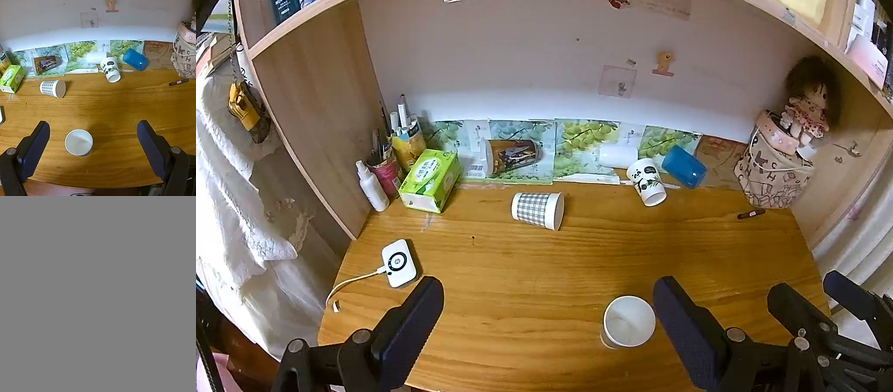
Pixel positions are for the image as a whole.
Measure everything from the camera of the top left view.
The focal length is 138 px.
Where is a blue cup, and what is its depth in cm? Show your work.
Pixel: (135, 58)
Edges: (124, 52), (147, 67)
Size in pixels = sqrt((147 - 124)**2 + (67 - 52)**2) = 27 px
Real size ~ 11.9 cm
Depth = focal length * real size / size in pixels = 138 * 11.9 / 27 = 60.8 cm
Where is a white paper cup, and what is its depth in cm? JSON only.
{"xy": [79, 142], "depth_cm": 34.7}
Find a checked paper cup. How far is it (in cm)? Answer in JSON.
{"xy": [53, 88], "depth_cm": 48.4}
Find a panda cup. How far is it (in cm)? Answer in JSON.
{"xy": [110, 69], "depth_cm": 52.9}
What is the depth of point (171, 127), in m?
0.404
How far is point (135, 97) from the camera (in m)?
0.501
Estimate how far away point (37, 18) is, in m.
0.504
